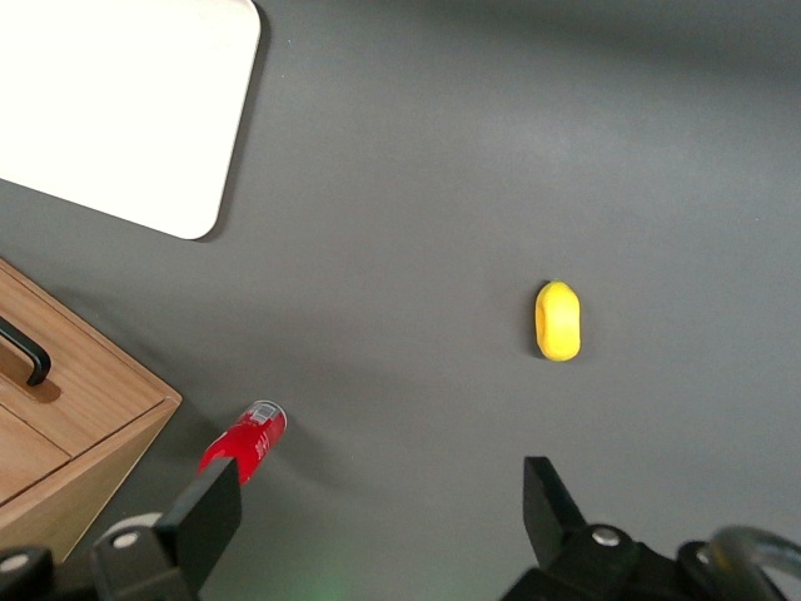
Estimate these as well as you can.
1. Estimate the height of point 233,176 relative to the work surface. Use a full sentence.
Relative to the work surface, the height of point 233,176 is 0.0 centimetres.
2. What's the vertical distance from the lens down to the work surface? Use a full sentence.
The camera is 53.5 centimetres above the work surface.
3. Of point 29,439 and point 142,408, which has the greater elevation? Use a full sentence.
Of point 29,439 and point 142,408, point 29,439 is higher.
